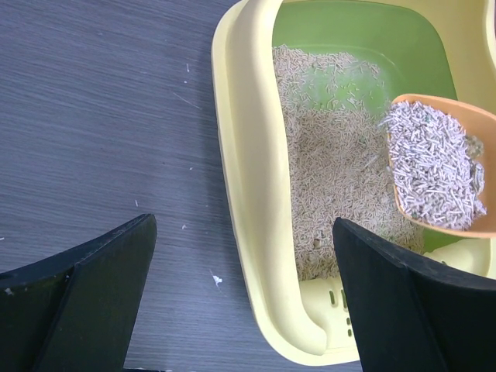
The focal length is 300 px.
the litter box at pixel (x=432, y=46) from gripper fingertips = 12.7 in
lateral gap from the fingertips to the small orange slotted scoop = 6.9 in right
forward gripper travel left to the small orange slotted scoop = 3.9 in
